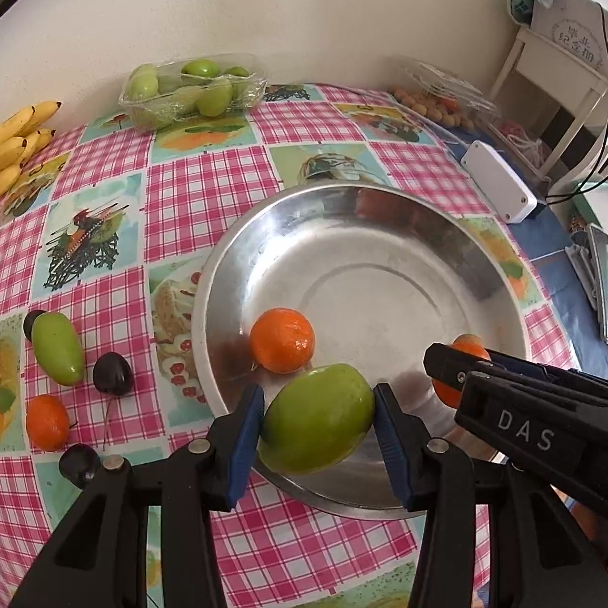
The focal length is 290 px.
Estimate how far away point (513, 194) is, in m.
0.27
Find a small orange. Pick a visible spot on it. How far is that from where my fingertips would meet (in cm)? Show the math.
Where the fingertips would meet: at (314, 392), depth: about 13.1 cm
Small orange: at (283, 340), depth: about 15.4 cm
Forward = object depth - fingertip depth = 15.4 - 13.1 = 2.3 cm
Right of the fingertips: about -1.7 cm
Down from the fingertips: about -2.2 cm
Straight-line distance = sqrt(forward^2 + right^2 + down^2) = sqrt(2.3^2 + (-1.7)^2 + (-2.2)^2) = 3.6 cm
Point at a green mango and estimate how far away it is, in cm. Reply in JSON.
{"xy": [320, 417], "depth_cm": 10.0}
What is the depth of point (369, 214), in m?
0.23
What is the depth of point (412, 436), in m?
0.08
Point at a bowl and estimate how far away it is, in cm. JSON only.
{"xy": [386, 275], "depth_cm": 22.0}
